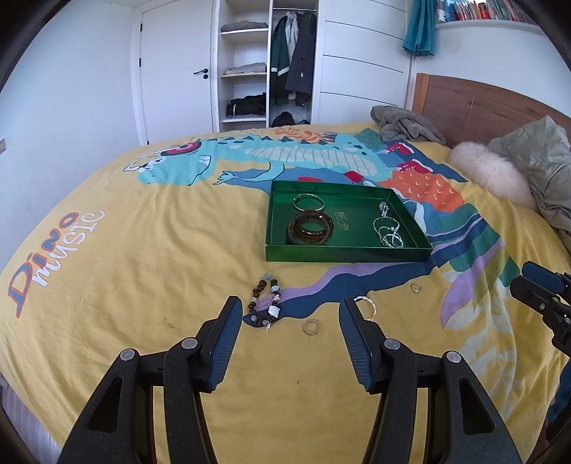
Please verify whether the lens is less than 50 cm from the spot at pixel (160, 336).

Yes.

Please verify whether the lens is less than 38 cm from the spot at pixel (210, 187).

No.

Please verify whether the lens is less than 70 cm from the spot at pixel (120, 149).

No.

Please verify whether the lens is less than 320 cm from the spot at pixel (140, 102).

Yes.

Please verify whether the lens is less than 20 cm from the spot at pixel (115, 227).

No.

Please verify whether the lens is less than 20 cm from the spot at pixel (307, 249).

No.

